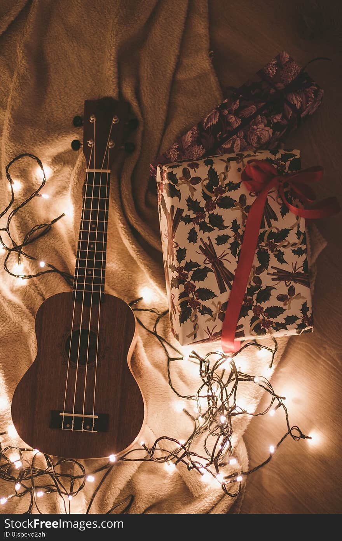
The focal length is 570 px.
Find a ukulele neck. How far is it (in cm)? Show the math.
Pixel: (93, 237)
Endpoints: (87, 301), (97, 169)
Size in pixels = √((97 − 87)² + (301 − 169)²) = 132 px
True size ≈ 19.9 cm
Distance from the camera = focal length × true size ÷ size in pixels = 570 × 19.9 ÷ 132 = 85.9 cm
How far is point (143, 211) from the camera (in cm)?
92.7
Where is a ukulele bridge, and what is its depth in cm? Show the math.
Pixel: (79, 421)
Endpoints: (50, 420), (108, 424)
Size in pixels = √((108 − 50)² + (424 − 420)²) = 58 px
True size ≈ 8.3 cm
Distance from the camera = focal length × true size ÷ size in pixels = 570 × 8.3 ÷ 58 = 81.6 cm
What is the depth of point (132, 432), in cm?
82.4
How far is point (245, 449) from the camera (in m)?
0.915
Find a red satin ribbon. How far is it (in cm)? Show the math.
Pixel: (261, 185)
Endpoints: (222, 349), (295, 173)
Size in pixels = √((295 − 222)² + (349 − 173)²) = 191 px
True size ≈ 26.8 cm
Distance from the camera = focal length × true size ÷ size in pixels = 570 × 26.8 ÷ 191 = 80.0 cm
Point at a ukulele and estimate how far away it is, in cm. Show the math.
Pixel: (84, 330)
Endpoints: (74, 457), (106, 98)
Size in pixels = √((106 − 74)² + (457 − 98)²) = 360 px
True size ≈ 53.0 cm
Distance from the camera = focal length × true size ÷ size in pixels = 570 × 53.0 ÷ 360 = 83.9 cm
